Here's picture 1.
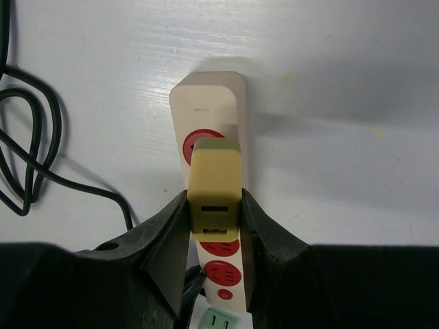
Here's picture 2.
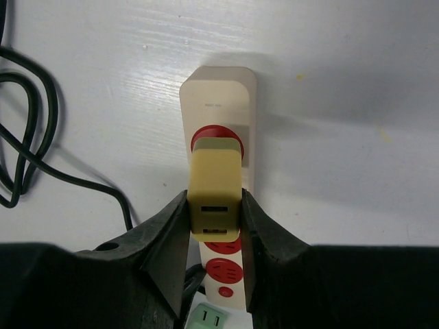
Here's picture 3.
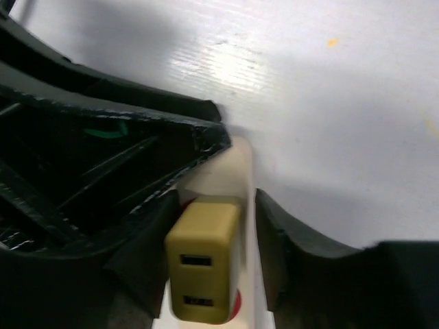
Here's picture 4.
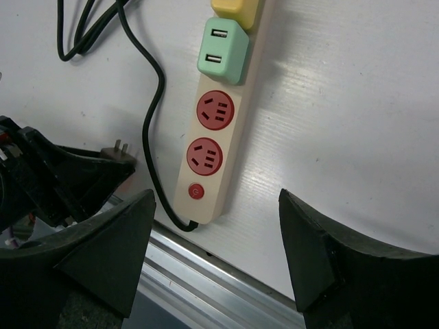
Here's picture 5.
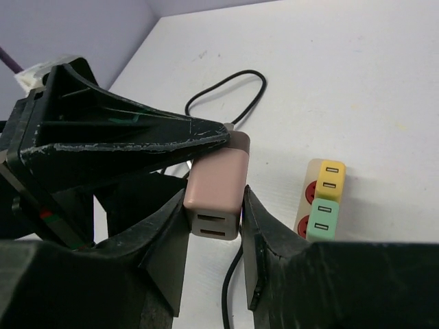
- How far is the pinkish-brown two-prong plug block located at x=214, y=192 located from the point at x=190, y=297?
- About 28.5 cm.
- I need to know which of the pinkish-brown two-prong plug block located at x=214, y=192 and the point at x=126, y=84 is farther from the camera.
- The point at x=126, y=84.
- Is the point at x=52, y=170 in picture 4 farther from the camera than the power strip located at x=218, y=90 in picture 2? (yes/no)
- Yes.
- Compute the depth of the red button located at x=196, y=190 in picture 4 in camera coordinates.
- About 26.4 cm.
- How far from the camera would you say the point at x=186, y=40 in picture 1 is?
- About 17.8 cm.
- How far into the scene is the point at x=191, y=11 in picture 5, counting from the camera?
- About 74.4 cm.
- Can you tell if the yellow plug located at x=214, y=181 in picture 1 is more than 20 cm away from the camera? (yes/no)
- No.
